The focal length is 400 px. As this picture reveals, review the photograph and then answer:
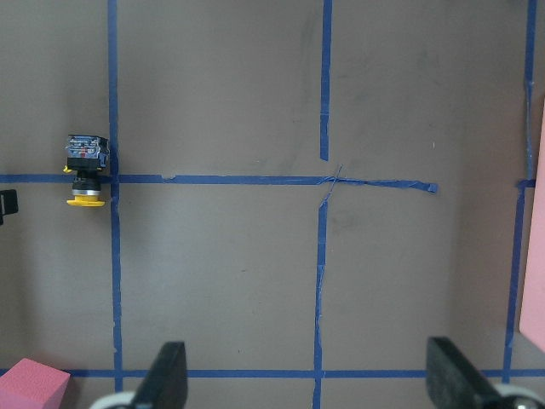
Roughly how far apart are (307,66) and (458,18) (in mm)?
179

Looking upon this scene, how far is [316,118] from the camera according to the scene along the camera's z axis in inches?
17.85

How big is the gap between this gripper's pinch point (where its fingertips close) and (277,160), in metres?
0.32

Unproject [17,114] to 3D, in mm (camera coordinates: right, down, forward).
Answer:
(-290, -103, 445)

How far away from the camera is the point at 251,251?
1.536 ft

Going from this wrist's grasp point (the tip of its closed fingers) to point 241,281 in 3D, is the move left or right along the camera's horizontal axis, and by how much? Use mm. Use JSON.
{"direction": "left", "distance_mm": 51}

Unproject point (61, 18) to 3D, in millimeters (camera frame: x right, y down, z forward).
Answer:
(-234, -208, 435)

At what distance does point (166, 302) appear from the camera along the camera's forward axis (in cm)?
47.2

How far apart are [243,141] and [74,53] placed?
0.694ft

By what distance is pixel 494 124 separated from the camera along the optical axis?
0.46 metres

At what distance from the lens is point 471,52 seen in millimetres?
449

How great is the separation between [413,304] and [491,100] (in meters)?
0.26

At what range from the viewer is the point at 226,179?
45.8 cm

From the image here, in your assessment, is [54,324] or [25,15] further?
[54,324]

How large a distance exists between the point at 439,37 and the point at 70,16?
0.41m

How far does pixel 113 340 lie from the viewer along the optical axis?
476 mm

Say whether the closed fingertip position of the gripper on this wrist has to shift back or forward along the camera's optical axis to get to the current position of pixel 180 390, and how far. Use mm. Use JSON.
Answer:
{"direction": "back", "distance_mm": 24}

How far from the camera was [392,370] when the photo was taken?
19.23 inches

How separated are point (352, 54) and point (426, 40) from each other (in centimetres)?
8.5

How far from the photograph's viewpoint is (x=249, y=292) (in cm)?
47.4

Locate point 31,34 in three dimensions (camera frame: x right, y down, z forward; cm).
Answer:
(-26.9, -19.0, 43.6)

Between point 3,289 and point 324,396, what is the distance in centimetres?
40.7

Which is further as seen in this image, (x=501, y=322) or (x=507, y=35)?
(x=501, y=322)

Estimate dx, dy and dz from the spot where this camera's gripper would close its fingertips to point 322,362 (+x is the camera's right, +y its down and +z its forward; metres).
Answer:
(0.048, 0.135, 0.325)
